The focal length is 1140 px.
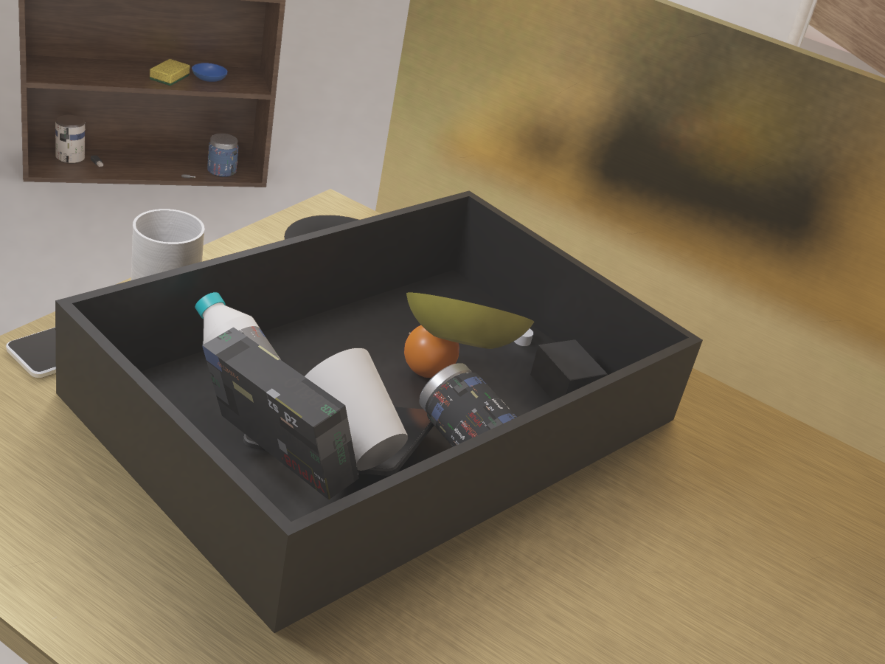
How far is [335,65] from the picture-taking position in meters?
3.983

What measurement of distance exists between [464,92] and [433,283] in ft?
1.128

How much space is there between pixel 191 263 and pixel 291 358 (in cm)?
16.4

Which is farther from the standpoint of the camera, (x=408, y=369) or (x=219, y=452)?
(x=408, y=369)

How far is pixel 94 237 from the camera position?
276.4 centimetres

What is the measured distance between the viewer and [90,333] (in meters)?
1.131

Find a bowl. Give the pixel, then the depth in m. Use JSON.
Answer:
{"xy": [467, 321], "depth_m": 1.236}

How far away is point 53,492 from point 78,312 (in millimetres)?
183

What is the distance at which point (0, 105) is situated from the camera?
10.698ft

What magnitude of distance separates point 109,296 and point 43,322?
0.591ft

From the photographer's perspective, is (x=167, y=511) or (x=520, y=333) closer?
(x=167, y=511)

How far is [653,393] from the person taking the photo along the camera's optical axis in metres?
1.312

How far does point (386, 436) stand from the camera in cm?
110.8

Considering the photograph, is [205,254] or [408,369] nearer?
[408,369]

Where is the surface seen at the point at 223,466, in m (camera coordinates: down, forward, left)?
(0.119, 1.004, 0.193)

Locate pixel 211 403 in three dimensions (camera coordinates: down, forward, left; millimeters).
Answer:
(79, 1260, 256)

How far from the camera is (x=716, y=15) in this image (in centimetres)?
290.8

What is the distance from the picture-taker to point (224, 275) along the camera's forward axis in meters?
1.297
